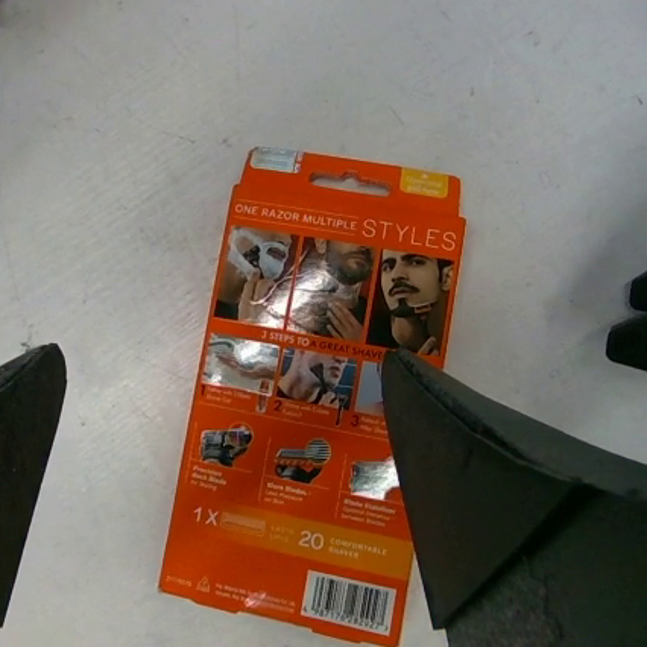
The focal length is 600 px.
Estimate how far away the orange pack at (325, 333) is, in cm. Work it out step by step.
Real size ≈ 19.6 cm
Edge pixels: (278, 619), (355, 159)
Size in the image = √((355 − 278)² + (619 − 159)²) = 466 px
Depth = focal length × real size ÷ size in the image = 600 × 19.6 ÷ 466 = 25.2 cm
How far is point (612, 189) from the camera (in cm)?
26.0
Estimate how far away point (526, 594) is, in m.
0.075
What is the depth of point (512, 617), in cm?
7.9
